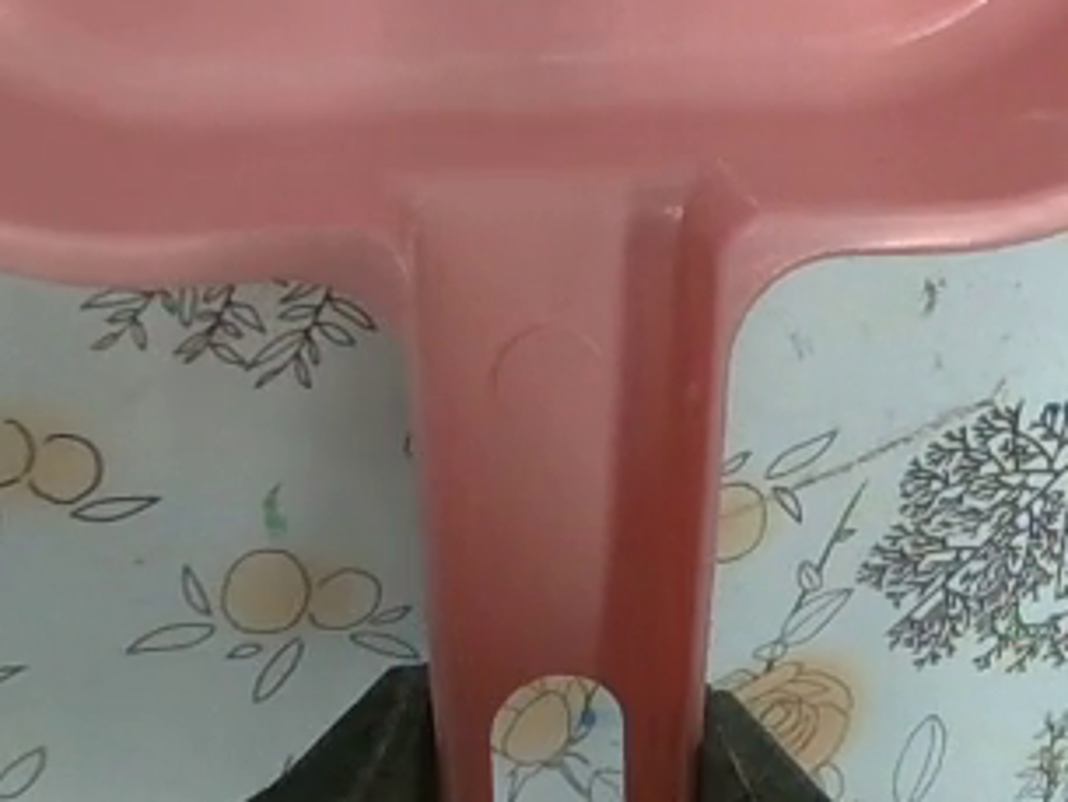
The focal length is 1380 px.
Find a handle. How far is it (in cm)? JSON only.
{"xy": [562, 292], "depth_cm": 10.9}
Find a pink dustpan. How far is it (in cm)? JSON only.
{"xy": [530, 19], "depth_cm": 12.4}
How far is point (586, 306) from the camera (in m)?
0.110
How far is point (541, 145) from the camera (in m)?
0.115
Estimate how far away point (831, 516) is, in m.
0.189
